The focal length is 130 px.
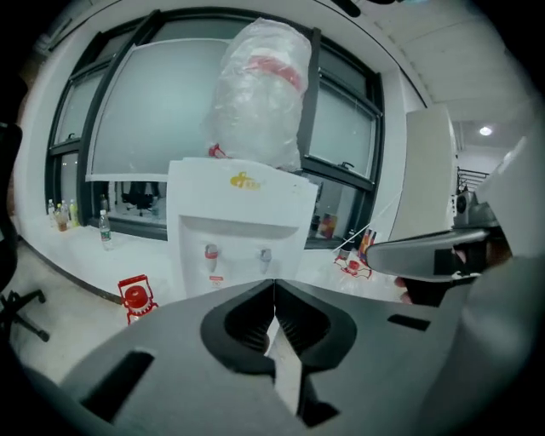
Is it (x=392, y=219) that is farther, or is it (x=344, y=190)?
(x=344, y=190)

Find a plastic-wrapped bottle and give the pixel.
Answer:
[260,94]

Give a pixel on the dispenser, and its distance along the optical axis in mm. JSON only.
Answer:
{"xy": [243, 201], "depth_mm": 224}

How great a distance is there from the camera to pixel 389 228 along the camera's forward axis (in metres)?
0.900

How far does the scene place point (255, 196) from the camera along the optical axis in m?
0.227

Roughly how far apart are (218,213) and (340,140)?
3.806ft

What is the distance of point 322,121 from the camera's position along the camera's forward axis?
83.5 centimetres

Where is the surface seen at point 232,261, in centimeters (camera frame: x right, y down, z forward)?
(-9.4, 10.2, 28.9)

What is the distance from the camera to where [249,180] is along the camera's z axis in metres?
0.217

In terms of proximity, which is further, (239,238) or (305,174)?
(305,174)

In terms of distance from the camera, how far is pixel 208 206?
0.212 metres

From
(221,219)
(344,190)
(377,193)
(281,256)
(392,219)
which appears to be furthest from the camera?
(344,190)

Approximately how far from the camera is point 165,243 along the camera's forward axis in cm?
69.3

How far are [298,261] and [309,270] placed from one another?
523 mm

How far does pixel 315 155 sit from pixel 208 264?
0.984 m

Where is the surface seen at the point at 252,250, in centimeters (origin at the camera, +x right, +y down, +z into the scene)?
(-4.7, 7.7, 29.4)

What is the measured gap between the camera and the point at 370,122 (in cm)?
94.9

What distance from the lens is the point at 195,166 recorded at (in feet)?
0.626

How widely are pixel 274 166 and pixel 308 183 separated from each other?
0.386 ft
